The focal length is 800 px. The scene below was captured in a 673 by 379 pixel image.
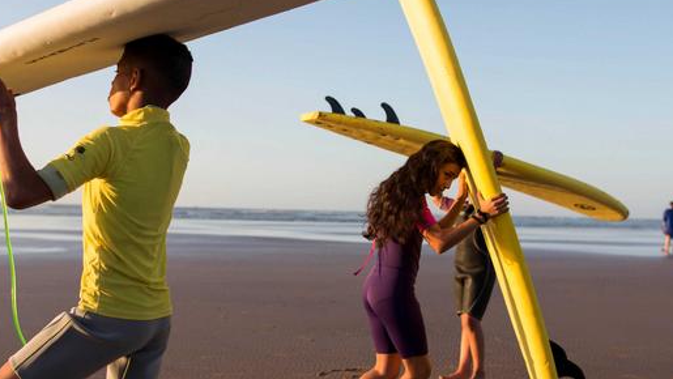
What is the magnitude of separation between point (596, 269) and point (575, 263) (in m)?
1.67

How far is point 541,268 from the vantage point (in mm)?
16049

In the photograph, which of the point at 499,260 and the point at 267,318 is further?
the point at 267,318

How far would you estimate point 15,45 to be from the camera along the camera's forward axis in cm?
296

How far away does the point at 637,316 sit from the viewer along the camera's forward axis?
9.42m

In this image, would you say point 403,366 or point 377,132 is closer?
point 403,366

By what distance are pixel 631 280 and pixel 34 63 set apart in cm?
1270

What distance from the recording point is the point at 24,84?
333cm

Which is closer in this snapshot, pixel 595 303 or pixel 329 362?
pixel 329 362

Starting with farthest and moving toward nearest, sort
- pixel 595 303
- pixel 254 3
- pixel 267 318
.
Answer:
pixel 595 303 → pixel 267 318 → pixel 254 3

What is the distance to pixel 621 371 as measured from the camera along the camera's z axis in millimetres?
6447

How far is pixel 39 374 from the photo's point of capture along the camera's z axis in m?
2.45

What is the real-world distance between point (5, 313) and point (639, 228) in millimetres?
45203

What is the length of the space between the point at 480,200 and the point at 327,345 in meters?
3.29

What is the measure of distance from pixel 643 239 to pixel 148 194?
32.2 meters

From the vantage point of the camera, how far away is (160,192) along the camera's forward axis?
2545mm

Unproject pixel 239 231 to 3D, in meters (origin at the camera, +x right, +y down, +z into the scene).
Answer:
(-3.73, 1.64, 31.07)

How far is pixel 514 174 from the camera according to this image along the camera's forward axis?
5.78 metres

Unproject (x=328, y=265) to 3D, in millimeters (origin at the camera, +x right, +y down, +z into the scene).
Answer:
(-146, 1484, 15521)

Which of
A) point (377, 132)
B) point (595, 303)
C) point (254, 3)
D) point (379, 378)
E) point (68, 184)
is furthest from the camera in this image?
point (595, 303)

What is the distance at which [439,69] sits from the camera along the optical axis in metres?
4.50

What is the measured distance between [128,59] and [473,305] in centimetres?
387

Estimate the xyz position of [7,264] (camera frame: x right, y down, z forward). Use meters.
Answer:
(-5.46, 1.25, 13.46)
